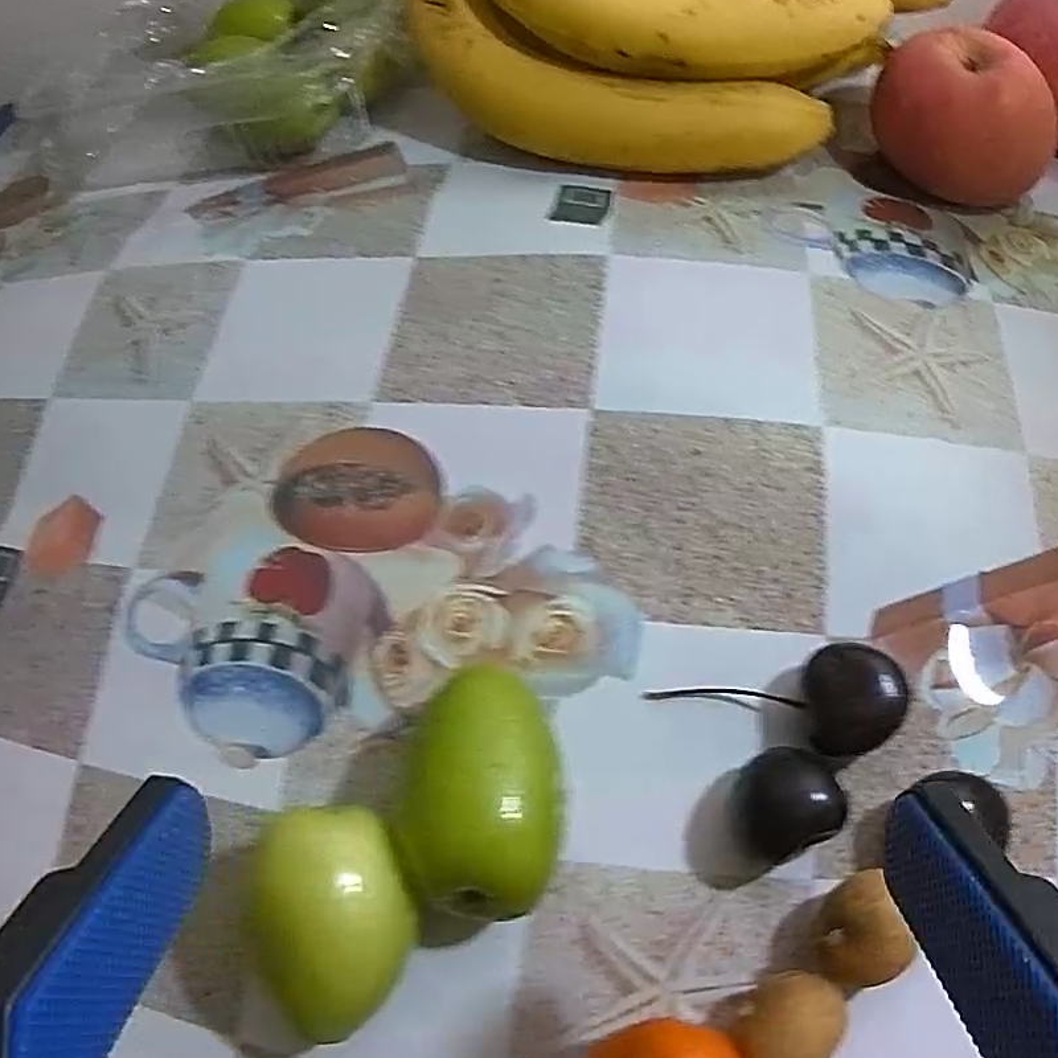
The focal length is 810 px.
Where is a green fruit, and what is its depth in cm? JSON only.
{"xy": [476, 816], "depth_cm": 15.6}
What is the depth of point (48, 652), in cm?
21.9
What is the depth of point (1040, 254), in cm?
24.8
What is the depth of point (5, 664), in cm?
21.8
